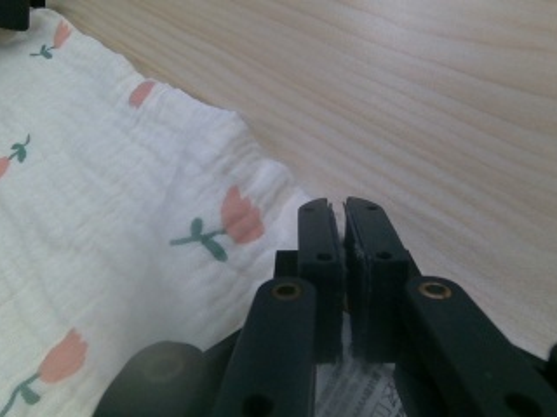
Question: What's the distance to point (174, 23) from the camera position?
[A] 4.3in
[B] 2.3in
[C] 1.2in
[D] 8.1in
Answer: [D] 8.1in

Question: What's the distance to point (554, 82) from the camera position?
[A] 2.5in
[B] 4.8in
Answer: [B] 4.8in

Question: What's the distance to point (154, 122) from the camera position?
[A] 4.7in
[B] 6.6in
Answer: [B] 6.6in

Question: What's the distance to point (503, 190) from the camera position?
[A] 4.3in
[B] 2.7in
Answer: [A] 4.3in

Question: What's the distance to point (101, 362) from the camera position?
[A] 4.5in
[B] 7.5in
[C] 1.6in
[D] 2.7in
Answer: [A] 4.5in

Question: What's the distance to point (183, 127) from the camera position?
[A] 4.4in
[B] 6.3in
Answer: [B] 6.3in

